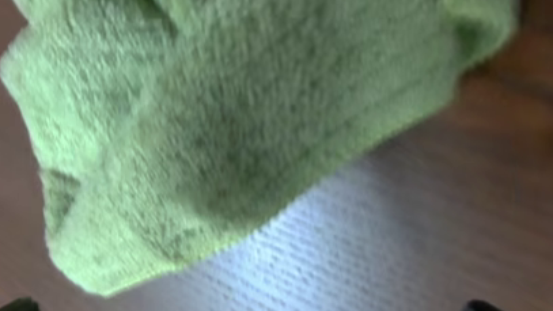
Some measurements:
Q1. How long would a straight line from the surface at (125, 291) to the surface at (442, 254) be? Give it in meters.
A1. 0.14 m

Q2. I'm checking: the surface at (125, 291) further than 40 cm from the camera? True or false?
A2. false

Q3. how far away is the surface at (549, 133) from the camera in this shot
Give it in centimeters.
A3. 12 cm

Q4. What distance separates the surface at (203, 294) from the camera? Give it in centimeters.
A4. 18 cm

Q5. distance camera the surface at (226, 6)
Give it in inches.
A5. 4 in

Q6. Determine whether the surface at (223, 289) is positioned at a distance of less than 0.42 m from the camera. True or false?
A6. true

